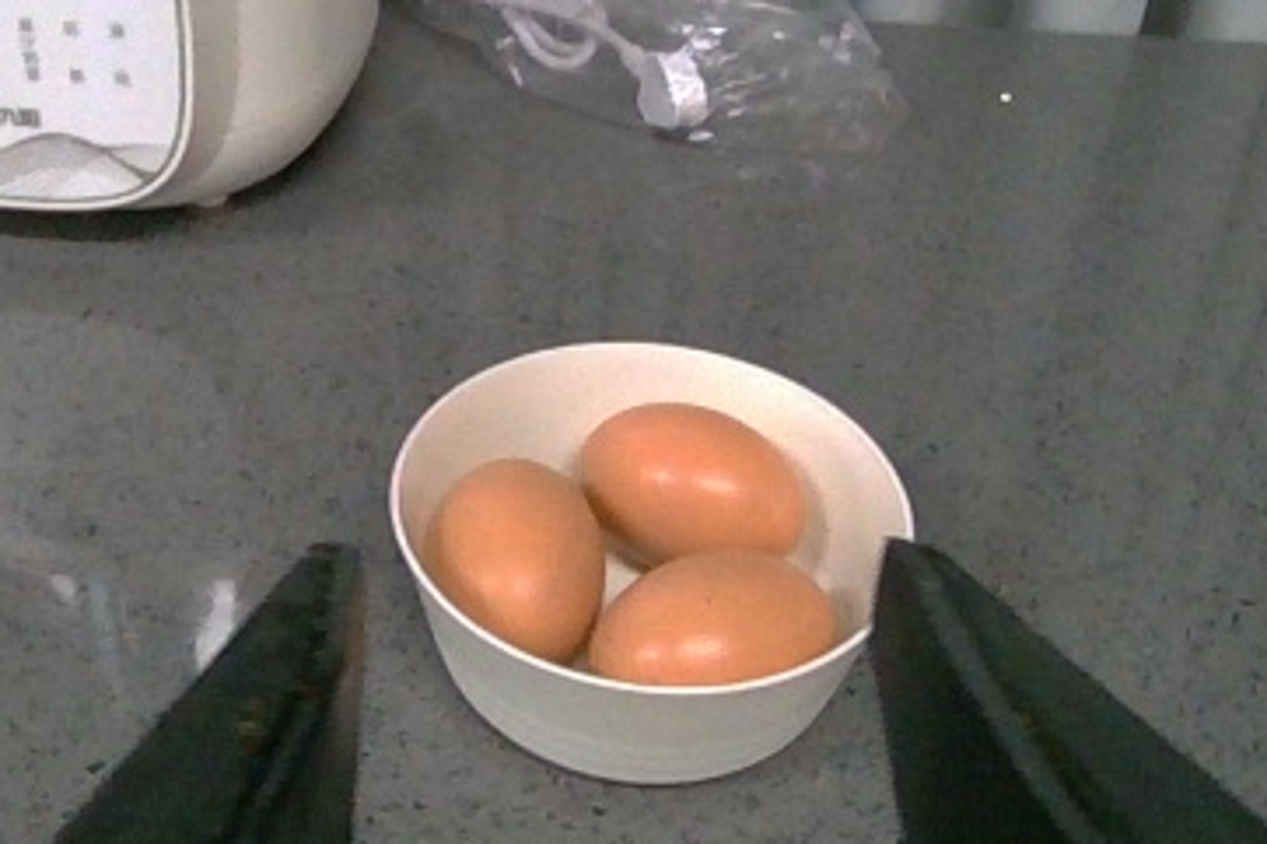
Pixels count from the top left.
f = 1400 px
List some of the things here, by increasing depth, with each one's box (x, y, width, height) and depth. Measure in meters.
- brown egg: [588, 550, 252, 136], 0.291 m
- brown egg: [424, 459, 182, 203], 0.313 m
- brown egg: [578, 403, 230, 157], 0.337 m
- white bowl: [392, 343, 522, 441], 0.361 m

